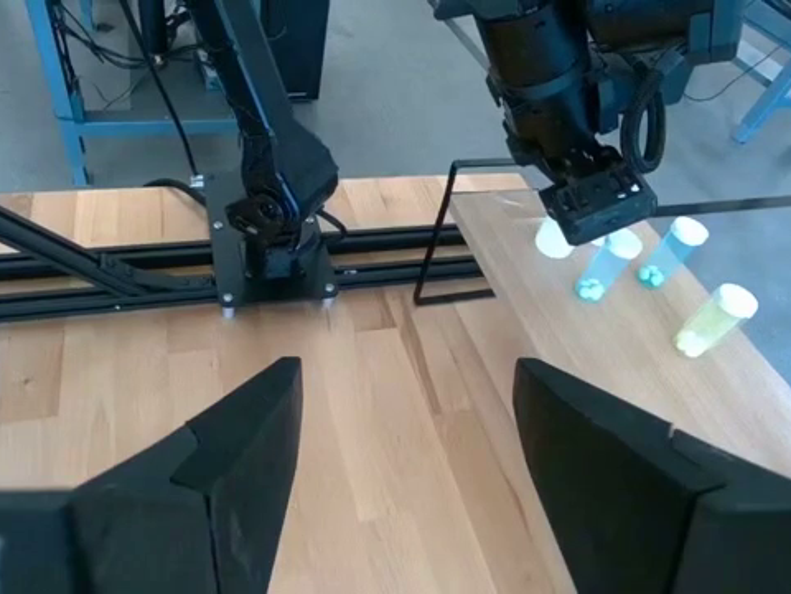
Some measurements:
[INFO] forward gap from the jaw tips along the gripper's axis to the white cap at pixel x=737, y=299 (millimetres): 254
[INFO] measured fingertip distance to the bottle at pixel x=689, y=233 (millimetres): 414
